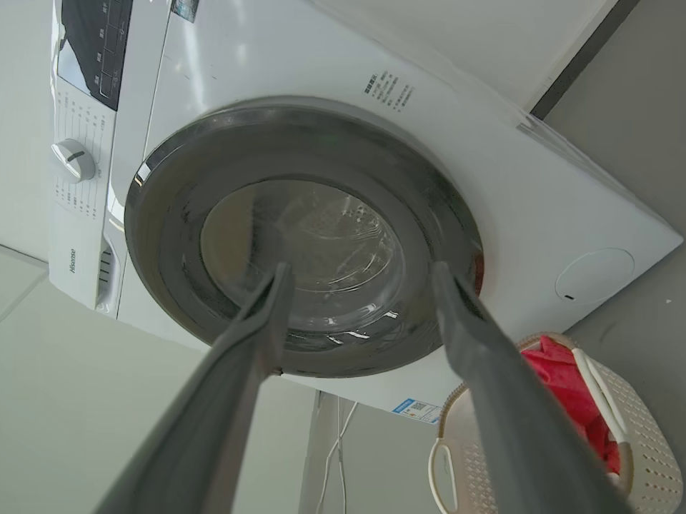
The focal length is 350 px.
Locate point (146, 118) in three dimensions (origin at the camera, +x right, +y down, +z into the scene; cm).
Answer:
(-22.9, -16.3, 41.6)

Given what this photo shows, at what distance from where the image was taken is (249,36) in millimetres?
350

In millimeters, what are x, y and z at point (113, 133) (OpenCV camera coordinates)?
(-280, -151, 435)

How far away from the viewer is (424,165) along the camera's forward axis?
360 millimetres

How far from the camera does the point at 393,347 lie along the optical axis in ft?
1.917

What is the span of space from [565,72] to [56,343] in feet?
5.293

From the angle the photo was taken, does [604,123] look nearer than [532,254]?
No

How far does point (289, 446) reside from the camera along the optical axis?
132.0 cm

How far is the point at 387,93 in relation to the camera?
1.212ft

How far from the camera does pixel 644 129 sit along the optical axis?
2.020 ft

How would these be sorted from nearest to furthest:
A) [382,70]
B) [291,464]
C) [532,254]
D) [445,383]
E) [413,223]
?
[382,70], [413,223], [532,254], [445,383], [291,464]

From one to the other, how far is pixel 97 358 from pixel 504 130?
4.181 feet

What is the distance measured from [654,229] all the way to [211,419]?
1.955 ft

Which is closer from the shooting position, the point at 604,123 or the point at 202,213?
the point at 202,213

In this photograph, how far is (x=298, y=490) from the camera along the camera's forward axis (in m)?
1.234

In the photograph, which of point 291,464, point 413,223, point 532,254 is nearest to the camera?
point 413,223

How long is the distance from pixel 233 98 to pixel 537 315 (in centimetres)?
54.1

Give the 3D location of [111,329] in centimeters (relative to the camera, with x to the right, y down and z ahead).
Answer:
(-76.7, 24.0, 119.2)

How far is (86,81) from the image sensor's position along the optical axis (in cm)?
40.3

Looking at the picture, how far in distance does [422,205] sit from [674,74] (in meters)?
0.622

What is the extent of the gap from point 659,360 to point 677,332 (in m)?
0.045

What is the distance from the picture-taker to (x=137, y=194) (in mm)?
426

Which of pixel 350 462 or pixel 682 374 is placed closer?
pixel 682 374
